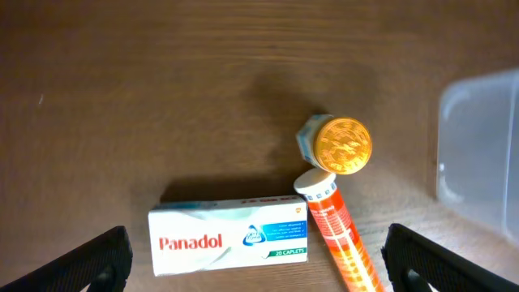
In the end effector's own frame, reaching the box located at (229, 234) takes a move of 22 mm to the left, 77 mm down and 82 mm forward.
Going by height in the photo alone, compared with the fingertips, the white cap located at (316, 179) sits higher.
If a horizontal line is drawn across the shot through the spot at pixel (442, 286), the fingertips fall above it.
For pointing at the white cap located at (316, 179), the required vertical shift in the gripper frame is down.
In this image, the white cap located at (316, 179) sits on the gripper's right.
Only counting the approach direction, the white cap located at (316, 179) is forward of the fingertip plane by 105 mm.
